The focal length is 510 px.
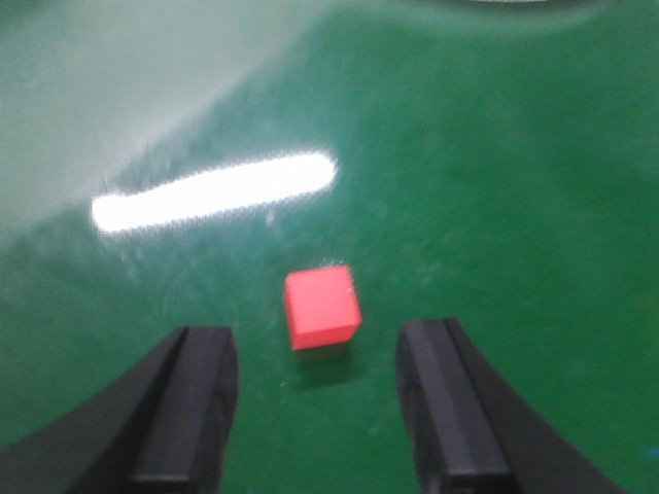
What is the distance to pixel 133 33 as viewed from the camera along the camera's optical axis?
429 millimetres

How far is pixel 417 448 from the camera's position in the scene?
97mm

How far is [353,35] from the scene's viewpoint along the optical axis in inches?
18.00

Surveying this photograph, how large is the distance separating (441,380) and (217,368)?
42 millimetres

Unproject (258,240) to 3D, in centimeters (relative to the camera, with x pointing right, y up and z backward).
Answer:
(-3.9, -1.0, -34.4)

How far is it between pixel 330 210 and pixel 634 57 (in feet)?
1.14

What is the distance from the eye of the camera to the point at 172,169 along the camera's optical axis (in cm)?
36.5

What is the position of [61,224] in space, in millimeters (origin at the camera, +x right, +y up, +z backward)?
(-166, 0, -334)

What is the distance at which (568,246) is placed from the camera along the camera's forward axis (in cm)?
36.7

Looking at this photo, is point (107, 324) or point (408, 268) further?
point (408, 268)

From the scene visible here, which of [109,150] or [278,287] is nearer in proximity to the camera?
[278,287]

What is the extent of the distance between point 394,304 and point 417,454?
0.24m

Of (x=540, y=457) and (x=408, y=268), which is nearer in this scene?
(x=540, y=457)

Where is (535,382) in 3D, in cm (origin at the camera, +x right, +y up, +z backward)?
(13.4, -9.6, -31.4)

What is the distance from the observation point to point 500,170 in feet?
1.30

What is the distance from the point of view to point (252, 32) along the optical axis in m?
0.45

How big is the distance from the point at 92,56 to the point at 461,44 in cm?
31.8

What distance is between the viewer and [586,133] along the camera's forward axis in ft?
1.40

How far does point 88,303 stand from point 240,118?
17.4 cm

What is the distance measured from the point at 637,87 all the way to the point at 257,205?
36.3 centimetres

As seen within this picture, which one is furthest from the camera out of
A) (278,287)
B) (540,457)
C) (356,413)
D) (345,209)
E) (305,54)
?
(305,54)

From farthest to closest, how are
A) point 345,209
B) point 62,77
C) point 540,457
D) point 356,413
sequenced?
point 62,77
point 345,209
point 356,413
point 540,457

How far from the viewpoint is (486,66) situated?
45.4cm
